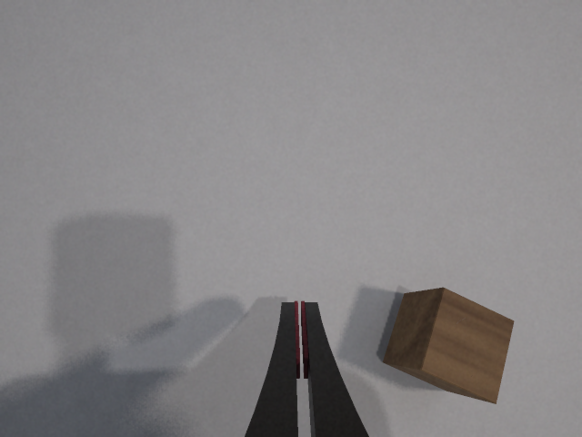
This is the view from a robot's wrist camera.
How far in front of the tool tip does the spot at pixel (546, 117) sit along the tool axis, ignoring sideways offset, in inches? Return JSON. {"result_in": 4}
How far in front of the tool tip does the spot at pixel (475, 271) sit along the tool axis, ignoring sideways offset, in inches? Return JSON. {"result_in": 2}
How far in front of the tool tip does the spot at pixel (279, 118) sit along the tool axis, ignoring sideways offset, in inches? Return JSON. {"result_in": 3}
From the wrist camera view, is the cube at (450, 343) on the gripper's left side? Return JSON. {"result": false}
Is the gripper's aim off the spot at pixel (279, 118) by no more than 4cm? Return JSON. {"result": false}
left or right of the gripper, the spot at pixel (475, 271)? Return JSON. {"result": "right"}
